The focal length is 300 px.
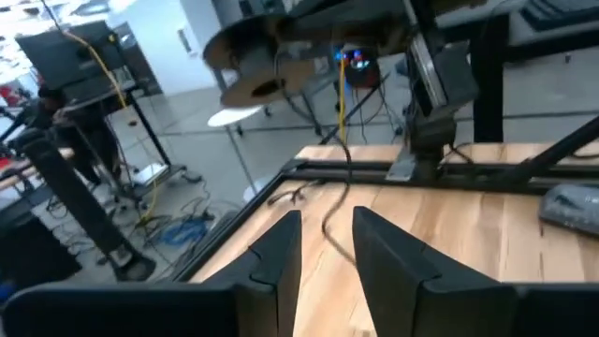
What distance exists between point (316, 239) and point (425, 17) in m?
0.455

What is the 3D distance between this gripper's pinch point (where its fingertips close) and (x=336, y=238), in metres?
0.469

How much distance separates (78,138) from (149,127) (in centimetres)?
55.1

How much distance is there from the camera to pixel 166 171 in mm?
2781

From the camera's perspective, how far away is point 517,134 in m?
1.989

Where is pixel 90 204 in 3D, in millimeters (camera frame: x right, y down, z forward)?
(-1151, 180, 1633)

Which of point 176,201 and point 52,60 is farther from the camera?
point 176,201

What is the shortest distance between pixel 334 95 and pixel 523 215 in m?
3.137

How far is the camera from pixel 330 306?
0.445 meters

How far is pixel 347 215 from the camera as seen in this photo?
0.611 metres

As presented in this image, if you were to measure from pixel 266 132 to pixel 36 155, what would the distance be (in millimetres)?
2174

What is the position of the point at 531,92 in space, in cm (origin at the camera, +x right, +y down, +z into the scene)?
(183.6, -63.5, 240.2)

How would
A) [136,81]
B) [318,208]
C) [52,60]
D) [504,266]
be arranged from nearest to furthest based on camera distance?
1. [504,266]
2. [318,208]
3. [52,60]
4. [136,81]

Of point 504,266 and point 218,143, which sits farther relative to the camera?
point 218,143

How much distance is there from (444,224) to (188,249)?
1.778m

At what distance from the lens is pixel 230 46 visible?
190 mm

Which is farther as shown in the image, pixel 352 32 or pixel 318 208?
pixel 318 208

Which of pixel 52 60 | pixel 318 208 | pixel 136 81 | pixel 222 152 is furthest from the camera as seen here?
pixel 222 152

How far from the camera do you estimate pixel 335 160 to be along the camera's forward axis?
799mm

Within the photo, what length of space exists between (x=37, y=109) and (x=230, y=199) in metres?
1.561

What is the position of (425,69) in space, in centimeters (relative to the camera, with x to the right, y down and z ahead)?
(7.6, -6.2, 18.5)

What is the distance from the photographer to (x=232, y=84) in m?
0.194

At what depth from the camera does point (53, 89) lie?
2.095 metres

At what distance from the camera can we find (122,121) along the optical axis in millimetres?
2695

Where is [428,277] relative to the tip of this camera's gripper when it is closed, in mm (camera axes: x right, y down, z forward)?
(15, 2, -49)

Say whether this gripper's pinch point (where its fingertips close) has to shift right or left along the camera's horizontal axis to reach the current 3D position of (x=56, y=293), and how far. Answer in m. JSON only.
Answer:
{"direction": "left", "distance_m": 0.037}

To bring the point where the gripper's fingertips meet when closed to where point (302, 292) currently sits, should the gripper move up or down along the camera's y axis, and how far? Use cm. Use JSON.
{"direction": "down", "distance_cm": 17.3}
